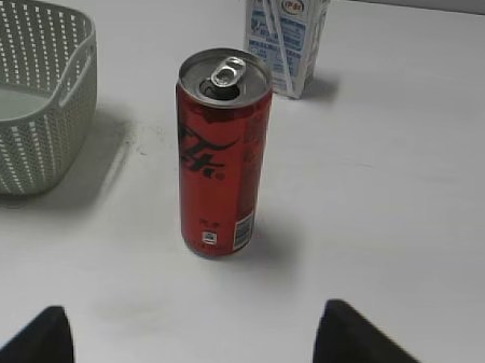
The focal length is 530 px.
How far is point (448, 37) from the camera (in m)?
0.575
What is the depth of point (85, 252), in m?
0.397
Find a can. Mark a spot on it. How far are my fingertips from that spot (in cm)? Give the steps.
Where the fingertips would meet: pixel (196, 347), depth ~ 12.1 cm
Can: pixel (224, 83), depth ~ 29.1 cm
Forward = object depth - fingertip depth = 29.1 - 12.1 = 17.0 cm
Right of the fingertips ~ 1.4 cm
Down from the fingertips ~ -11.0 cm
Total distance = sqrt(forward**2 + right**2 + down**2) = sqrt(17.0**2 + 1.4**2 + (-11.0)**2) = 20.3 cm
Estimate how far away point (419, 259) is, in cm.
39.3
